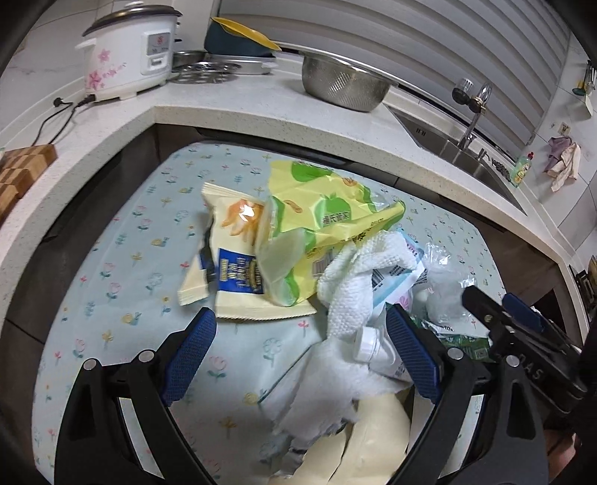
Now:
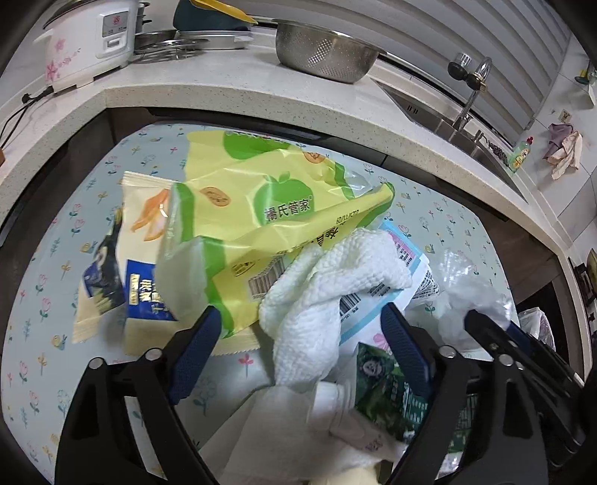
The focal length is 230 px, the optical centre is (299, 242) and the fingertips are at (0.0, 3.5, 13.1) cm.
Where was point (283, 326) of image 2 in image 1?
[339, 289]
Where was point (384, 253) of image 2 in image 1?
[399, 244]
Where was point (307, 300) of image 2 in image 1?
[355, 270]
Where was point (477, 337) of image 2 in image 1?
[474, 311]
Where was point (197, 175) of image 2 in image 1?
[278, 191]
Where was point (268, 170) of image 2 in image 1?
[322, 190]
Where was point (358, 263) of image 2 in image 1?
[384, 249]
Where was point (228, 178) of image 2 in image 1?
[299, 194]
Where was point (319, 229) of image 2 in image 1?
[359, 229]
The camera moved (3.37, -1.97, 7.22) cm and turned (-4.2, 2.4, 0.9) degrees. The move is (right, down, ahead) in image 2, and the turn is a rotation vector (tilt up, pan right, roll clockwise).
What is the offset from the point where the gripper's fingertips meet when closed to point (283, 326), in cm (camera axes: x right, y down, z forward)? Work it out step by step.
In image 1: (339, 289)
Lens distortion: small
Corrected for the turn = (339, 289) rotated by (4.2, -2.4, -0.9) degrees = (329, 271)
Disparity in y = 271 - 326 = -55 px
Pixels from centre = 271 - 242 = 29 px
Depth = (focal length * move down - pixels from centre * move ahead) / disparity = (230 * (-1.97) - 29 * 7.22) / (-55) = (-453.1 - 209.38) / (-55) = -662.48 / (-55) = 12.0 cm
Right of the camera ≈ -0.9 cm
Down from the camera ≈ 4.6 cm
From the fingertips = (right, down, depth) - fingertips = (-0.9, 4.6, 12.0) - (0.0, 3.5, 13.1) = (-0.9, 1.1, -1.1) cm
Would the fingertips close on that exact spot? yes
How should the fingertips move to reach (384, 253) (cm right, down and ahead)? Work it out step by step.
In image 1: (399, 244)
Lens distortion: small
Corrected for the turn = (399, 244) rotated by (4.2, -2.4, -0.9) degrees = (388, 226)
Disparity in y = 226 - 253 = -27 px
Pixels from centre = 226 - 242 = -16 px
Depth = (focal length * move down - pixels from centre * move ahead) / disparity = (230 * (-1.97) - (-16) * 7.22) / (-27) = (-453.1 - (-115.52)) / (-27) = -337.58 / (-27) = 12.5 cm
Right of the camera ≈ 4.9 cm
Down from the camera ≈ 0.6 cm
From the fingertips = (right, down, depth) - fingertips = (4.9, 0.6, 12.5) - (0.0, 3.5, 13.1) = (4.9, -2.9, -0.6) cm
Would the fingertips close on that exact spot? no
